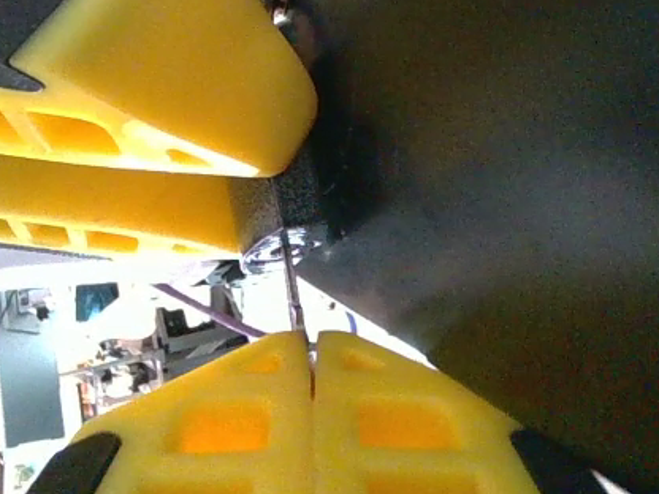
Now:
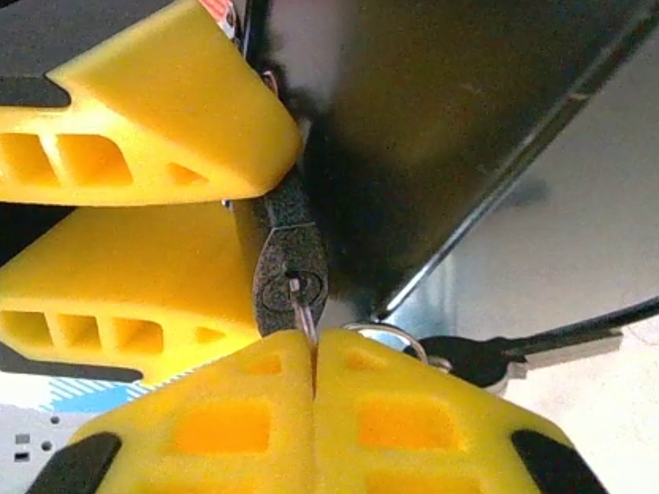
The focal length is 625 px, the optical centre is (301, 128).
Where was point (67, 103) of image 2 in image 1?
moved
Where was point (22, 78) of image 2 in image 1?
moved
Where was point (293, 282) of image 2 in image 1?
moved
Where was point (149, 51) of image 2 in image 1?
moved
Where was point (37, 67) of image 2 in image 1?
moved
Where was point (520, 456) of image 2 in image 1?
on the gripper
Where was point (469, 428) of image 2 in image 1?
on the gripper
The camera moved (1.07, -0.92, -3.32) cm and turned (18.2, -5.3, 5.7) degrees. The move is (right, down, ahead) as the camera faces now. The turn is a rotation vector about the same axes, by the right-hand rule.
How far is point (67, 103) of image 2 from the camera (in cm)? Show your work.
In image 1: it moved, so can't triangulate
Depth ~ 9.3 cm
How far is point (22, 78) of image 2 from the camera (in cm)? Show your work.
In image 1: it moved, so can't triangulate
Depth ~ 9.2 cm
